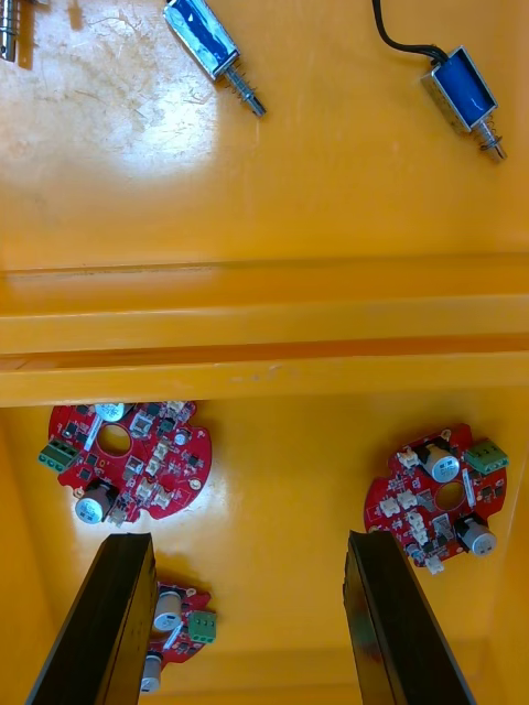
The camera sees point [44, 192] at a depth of 20 cm.
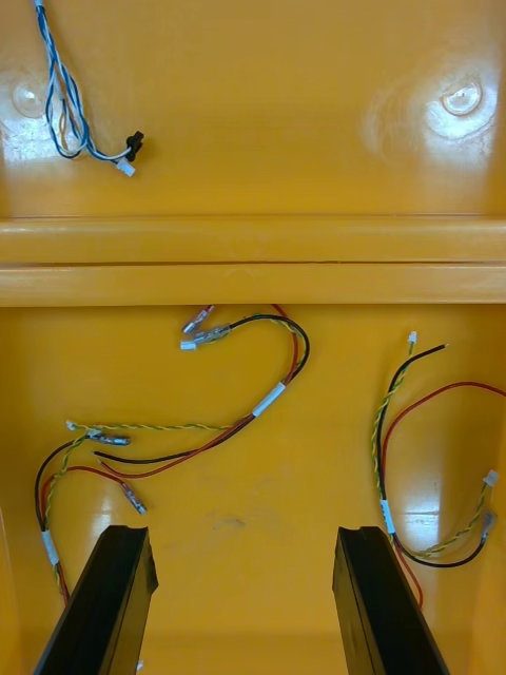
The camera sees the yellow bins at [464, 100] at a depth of 20 cm.
